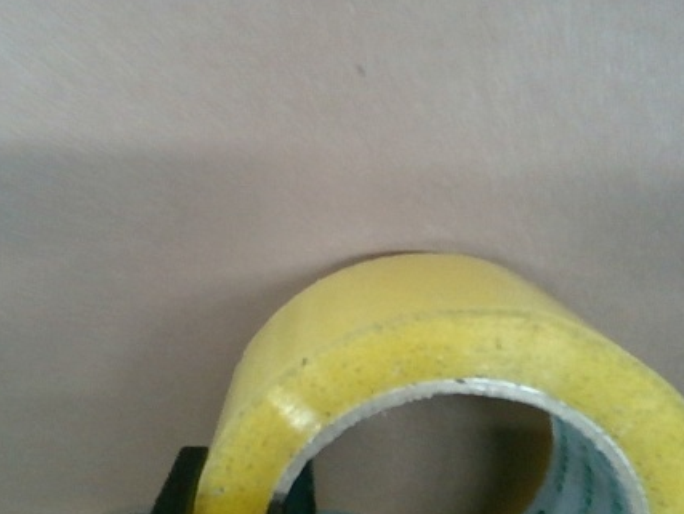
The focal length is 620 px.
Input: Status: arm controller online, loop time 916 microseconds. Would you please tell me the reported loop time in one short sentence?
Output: The reported loop time is 916 microseconds.
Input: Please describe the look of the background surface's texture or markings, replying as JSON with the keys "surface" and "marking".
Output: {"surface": "plain greyish-brown", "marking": "small dark speck near the top"}
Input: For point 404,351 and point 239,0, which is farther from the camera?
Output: point 239,0
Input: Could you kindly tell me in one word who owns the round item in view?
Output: Unknown
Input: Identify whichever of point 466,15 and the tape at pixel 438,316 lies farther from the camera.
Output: point 466,15
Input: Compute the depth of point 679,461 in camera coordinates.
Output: around 12.4 cm
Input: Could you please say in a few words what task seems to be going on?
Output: Gripping or approaching a ring-shaped object
